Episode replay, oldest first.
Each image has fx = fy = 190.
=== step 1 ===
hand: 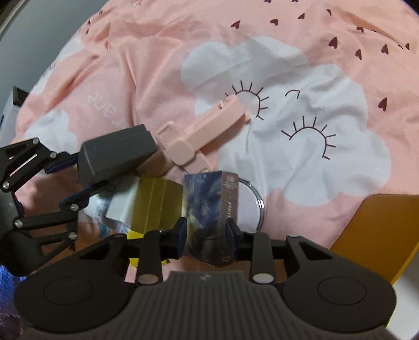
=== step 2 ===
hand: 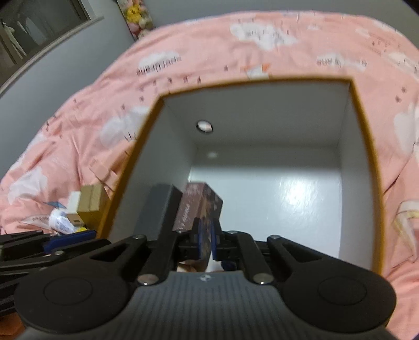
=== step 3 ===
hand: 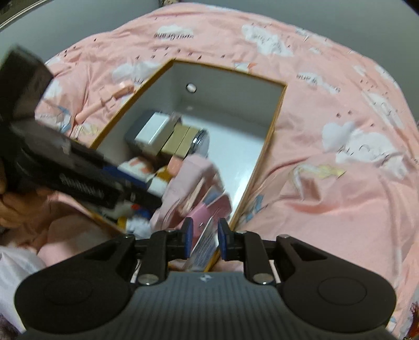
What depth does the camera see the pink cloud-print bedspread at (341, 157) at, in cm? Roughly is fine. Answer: 32
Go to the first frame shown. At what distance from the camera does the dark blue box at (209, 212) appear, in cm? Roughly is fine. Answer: 17
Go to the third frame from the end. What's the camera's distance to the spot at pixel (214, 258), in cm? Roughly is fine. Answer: 15
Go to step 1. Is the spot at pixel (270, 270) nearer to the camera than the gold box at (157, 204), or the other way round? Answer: spot at pixel (270, 270)
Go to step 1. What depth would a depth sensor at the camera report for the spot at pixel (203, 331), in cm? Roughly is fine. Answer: 3
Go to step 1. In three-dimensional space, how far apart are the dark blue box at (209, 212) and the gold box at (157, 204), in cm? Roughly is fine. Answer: 5
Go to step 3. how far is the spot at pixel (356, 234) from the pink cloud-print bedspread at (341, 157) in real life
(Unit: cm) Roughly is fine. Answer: 20
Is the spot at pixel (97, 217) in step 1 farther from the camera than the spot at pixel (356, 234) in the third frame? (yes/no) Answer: Yes
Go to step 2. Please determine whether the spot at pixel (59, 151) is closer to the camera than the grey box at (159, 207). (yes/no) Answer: No
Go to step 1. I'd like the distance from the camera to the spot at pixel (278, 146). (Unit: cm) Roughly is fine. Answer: 19
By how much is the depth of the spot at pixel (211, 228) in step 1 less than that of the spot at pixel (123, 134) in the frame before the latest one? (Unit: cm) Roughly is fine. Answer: 23
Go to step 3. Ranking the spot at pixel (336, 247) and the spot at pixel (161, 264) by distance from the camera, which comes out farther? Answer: spot at pixel (336, 247)
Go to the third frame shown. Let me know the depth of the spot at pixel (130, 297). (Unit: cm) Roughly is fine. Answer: 5
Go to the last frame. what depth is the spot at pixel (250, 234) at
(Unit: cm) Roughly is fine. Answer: 10
